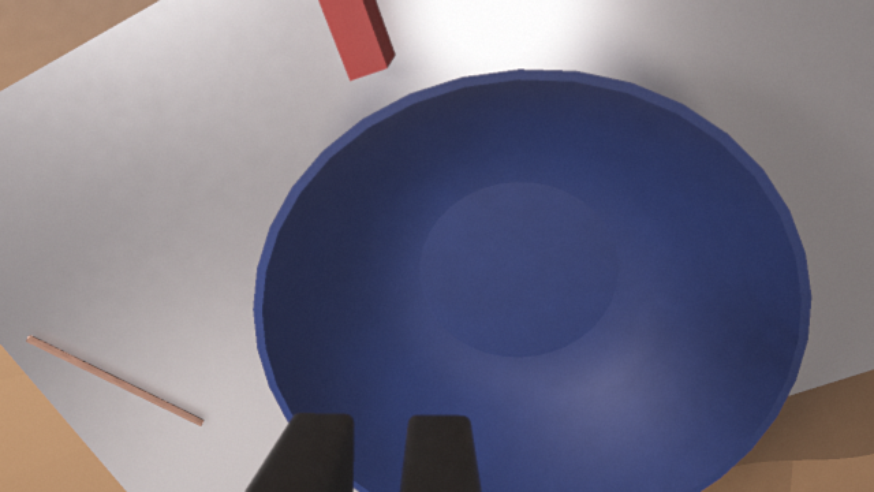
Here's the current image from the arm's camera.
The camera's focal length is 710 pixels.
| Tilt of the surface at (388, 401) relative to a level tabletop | 51 degrees |
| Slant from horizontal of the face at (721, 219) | 52 degrees |
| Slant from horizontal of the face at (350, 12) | 0 degrees |
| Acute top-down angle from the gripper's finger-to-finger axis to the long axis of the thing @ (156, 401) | 30 degrees |
